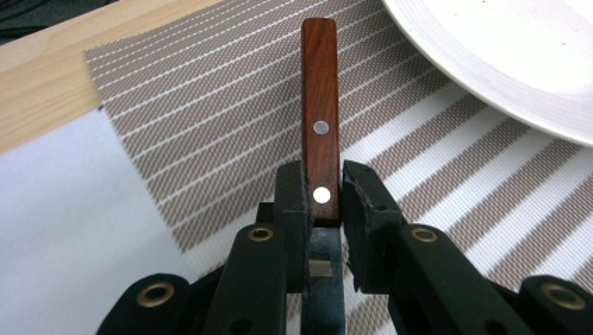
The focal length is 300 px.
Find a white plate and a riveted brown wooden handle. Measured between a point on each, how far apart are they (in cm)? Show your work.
White plate: at (509, 45), depth ~ 17.2 cm
Riveted brown wooden handle: at (319, 34), depth ~ 11.8 cm
Offset in the image plane ~ 11.4 cm
Depth offset = 17.2 - 11.8 = 5.4 cm
Straight-line distance = sqrt(offset in the image plane**2 + depth offset**2) = sqrt(11.4**2 + 5.4**2) = 12.6 cm
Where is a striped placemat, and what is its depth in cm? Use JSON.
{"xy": [487, 179], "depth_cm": 14.5}
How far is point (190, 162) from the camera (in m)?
0.141
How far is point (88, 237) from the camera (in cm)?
12.6
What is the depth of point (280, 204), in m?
0.079
